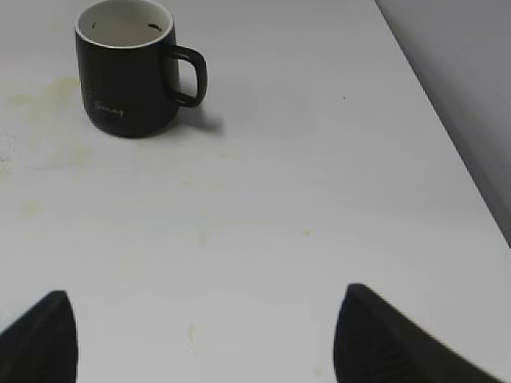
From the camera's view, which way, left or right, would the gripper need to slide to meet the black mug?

left

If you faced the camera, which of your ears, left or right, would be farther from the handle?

left

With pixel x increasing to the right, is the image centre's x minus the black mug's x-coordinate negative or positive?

positive

